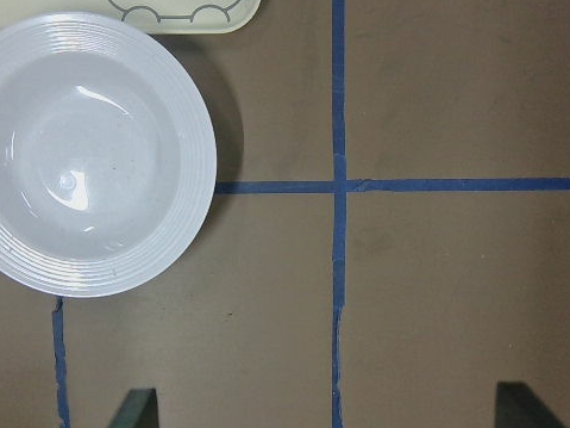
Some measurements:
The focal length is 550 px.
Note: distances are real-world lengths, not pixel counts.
[request] need distance pixel (16, 22) to pixel (449, 345)
No need to be exact.
[reply] 0.45 m
[request] Next, the distance between pixel (343, 92) and pixel (505, 286). No need to be exact.
[reply] 0.21 m
[request] What's the range from the camera to pixel (445, 261)? No need to be exact.
[reply] 0.46 m
[request] Please report the distance between the lens and pixel (449, 345). No need to be exact.
[reply] 0.47 m
[request] Not the pixel distance, the real one: how far is pixel (445, 261) from pixel (528, 295)? No need to be exact.
[reply] 0.08 m
[request] If I'm looking through this camera, how far away is pixel (16, 22)? No need to be exact.
[reply] 0.44 m
[request] distance camera pixel (528, 295)
No need to be exact.
[reply] 0.46 m
[request] Please report the distance between the lens and pixel (505, 51). No need to be exact.
[reply] 0.43 m
